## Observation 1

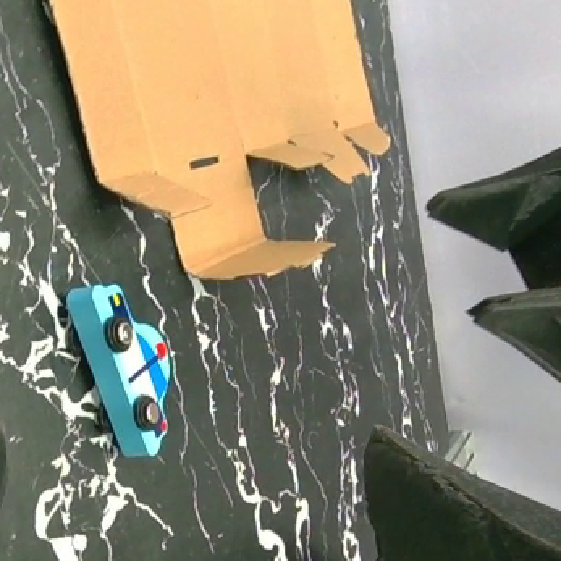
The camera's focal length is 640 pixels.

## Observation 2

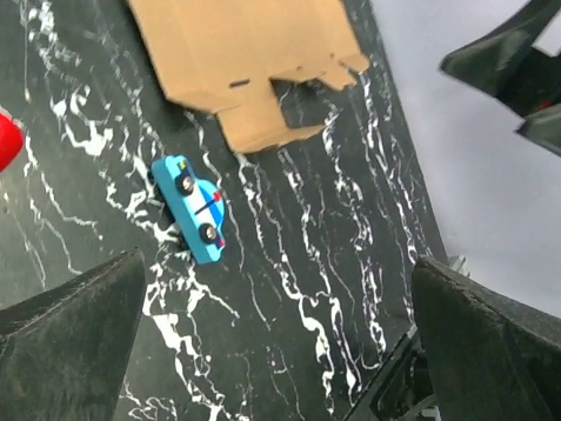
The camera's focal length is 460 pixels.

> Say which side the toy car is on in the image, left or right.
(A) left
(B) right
A
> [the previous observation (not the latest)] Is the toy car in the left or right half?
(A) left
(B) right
A
